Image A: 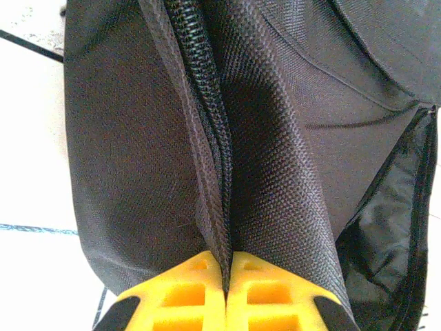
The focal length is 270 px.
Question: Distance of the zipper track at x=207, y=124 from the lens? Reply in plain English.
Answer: 9.1cm.

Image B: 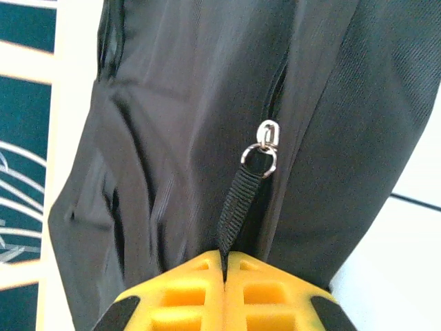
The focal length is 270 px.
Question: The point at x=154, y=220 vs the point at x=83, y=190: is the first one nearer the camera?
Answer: yep

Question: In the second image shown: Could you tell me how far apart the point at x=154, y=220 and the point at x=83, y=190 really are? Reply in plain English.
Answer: Roughly 13.8cm in a straight line.

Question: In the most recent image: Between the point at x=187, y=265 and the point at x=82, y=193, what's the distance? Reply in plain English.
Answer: Estimated: 25.8cm.

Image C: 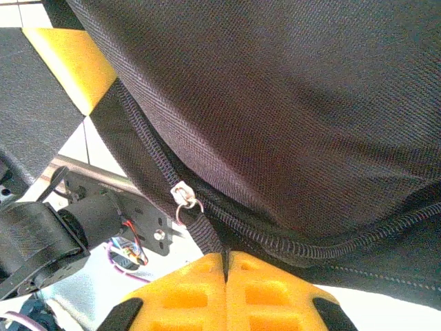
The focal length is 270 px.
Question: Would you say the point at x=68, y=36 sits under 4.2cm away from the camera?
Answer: nope

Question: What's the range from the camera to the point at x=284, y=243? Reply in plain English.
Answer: Roughly 9.6cm.

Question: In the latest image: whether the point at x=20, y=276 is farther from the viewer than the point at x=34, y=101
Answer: yep

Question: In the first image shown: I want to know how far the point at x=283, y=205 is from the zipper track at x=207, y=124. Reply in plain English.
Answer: Somewhere around 3.7cm.

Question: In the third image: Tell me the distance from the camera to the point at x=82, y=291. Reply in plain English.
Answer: Roughly 52.4cm.

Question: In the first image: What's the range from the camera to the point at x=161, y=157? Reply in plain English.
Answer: Roughly 13.3cm.

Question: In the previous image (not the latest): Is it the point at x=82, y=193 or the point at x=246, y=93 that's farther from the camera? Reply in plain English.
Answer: The point at x=82, y=193 sits farther back.

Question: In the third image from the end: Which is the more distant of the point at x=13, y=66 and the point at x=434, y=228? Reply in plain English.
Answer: The point at x=434, y=228, by depth.

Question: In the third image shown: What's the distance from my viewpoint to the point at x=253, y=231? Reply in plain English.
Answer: 9.9cm from the camera.

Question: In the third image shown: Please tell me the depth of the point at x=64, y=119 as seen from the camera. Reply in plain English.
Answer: Roughly 10.8cm from the viewpoint.

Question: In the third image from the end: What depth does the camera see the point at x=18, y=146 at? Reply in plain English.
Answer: Maybe 15.0cm.

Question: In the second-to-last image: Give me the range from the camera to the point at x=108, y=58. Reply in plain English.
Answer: Its depth is about 28.7cm.

